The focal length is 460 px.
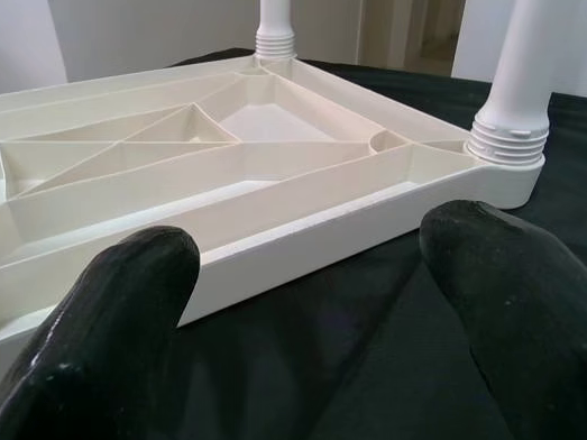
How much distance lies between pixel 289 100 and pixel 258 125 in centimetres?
5.1

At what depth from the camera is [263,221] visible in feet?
0.806

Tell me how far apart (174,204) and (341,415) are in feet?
0.543

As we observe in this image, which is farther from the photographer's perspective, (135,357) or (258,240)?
(258,240)

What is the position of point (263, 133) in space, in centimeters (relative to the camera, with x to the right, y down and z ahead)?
(-2.6, -7.5, 38.7)

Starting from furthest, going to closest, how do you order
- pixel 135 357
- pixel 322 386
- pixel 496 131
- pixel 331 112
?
pixel 331 112
pixel 496 131
pixel 322 386
pixel 135 357

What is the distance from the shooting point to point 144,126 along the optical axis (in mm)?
344

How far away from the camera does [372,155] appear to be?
284mm

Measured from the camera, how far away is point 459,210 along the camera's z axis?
3.70 inches

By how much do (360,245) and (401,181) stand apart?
7.8 cm

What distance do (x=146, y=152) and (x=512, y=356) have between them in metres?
0.267

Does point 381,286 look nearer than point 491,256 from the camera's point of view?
No

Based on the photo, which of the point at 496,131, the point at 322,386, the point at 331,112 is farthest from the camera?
the point at 331,112

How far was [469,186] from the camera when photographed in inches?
11.02

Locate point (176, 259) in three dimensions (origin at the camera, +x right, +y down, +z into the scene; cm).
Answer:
(-2.3, 0.8, 8.8)

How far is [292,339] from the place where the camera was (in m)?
0.204

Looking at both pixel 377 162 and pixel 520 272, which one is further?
pixel 377 162

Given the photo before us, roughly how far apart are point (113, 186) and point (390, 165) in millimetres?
169

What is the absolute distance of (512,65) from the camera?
10.27 inches

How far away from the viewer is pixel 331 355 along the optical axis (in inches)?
7.78

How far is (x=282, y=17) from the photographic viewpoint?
0.469 m

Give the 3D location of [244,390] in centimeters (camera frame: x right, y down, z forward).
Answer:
(-1.9, 6.6, 18.0)

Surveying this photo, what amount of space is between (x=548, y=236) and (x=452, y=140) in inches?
9.59
